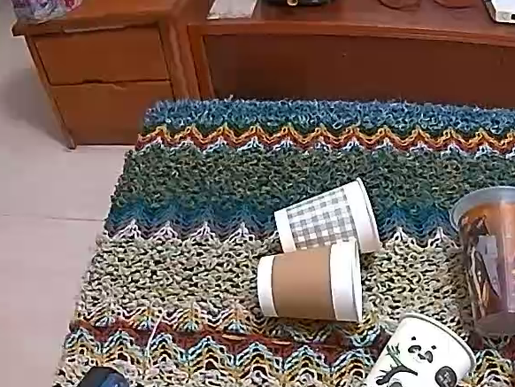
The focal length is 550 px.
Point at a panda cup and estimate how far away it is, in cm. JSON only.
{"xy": [411, 378], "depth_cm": 37.5}
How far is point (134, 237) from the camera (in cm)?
53.1
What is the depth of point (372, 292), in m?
0.49
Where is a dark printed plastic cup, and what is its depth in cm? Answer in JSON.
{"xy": [500, 267], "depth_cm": 43.2}
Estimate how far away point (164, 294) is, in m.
0.49
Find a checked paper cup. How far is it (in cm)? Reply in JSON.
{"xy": [326, 220], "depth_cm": 46.9}
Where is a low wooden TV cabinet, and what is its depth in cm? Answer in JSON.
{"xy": [469, 54], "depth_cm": 138.2}
